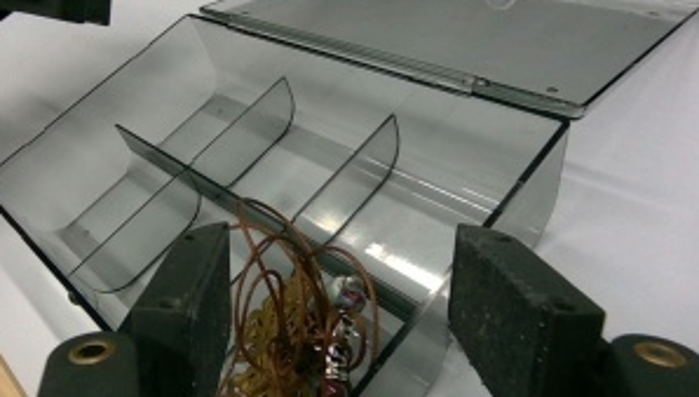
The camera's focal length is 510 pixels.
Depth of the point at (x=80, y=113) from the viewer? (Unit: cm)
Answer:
21.5cm.
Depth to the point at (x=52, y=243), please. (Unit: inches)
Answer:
8.4in.
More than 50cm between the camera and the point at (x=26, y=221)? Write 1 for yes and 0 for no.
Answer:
0
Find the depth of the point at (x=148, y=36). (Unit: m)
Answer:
0.336m.
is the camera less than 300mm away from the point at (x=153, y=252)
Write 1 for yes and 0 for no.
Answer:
1
